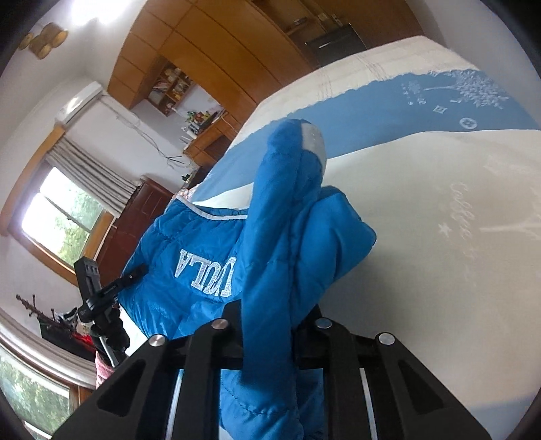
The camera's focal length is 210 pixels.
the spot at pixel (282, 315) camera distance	7.7 cm
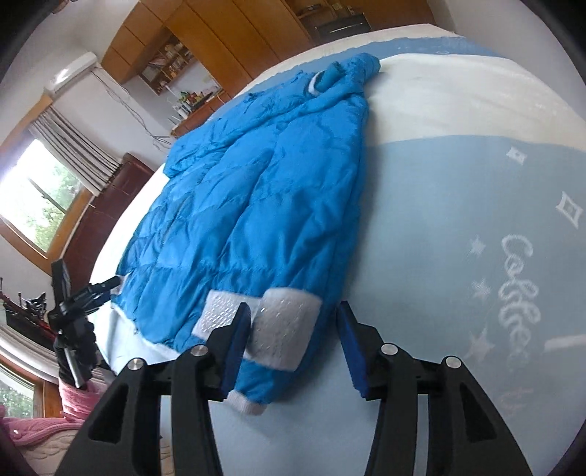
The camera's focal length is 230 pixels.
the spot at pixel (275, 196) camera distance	17.0 cm
